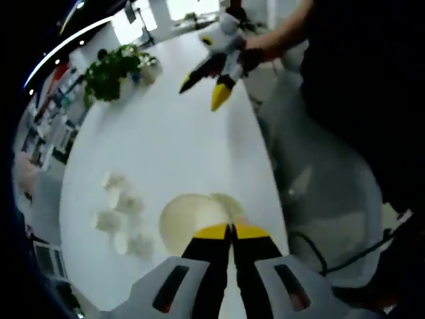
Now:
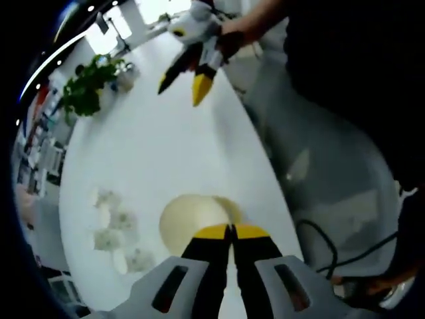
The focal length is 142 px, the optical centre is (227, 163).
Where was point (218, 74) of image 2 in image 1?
[237, 85]
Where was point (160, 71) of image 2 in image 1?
[183, 71]
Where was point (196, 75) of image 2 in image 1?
[218, 83]
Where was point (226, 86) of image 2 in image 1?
[242, 95]
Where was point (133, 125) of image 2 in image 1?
[150, 119]
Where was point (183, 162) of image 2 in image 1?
[194, 161]
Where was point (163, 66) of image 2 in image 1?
[186, 66]
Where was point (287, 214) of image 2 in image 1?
[281, 222]
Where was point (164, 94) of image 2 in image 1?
[184, 94]
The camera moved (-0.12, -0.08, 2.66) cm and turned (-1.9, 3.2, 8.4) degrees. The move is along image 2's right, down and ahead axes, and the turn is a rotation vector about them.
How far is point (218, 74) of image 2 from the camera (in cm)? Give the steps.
Same point in image 1: (237, 85)
Lens distortion: too large to triangulate
Depth by eye ≈ 40.0 cm
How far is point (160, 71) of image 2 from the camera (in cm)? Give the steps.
Same point in image 1: (183, 71)
Lens distortion: too large to triangulate
Depth by eye ≈ 49.3 cm
